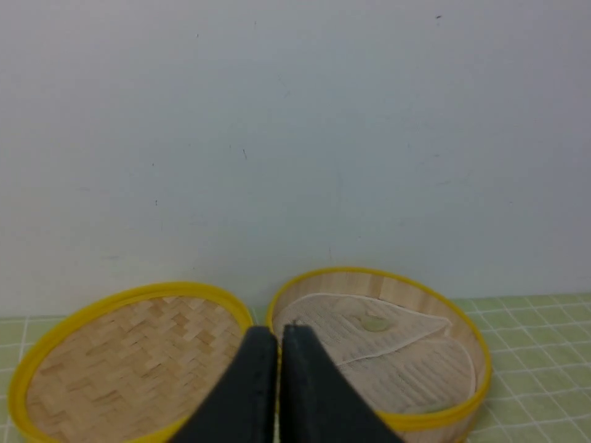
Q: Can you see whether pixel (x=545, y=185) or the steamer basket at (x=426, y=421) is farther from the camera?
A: pixel (x=545, y=185)
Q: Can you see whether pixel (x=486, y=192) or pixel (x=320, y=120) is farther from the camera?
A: pixel (x=486, y=192)
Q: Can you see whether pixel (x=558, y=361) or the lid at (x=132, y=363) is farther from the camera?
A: pixel (x=558, y=361)
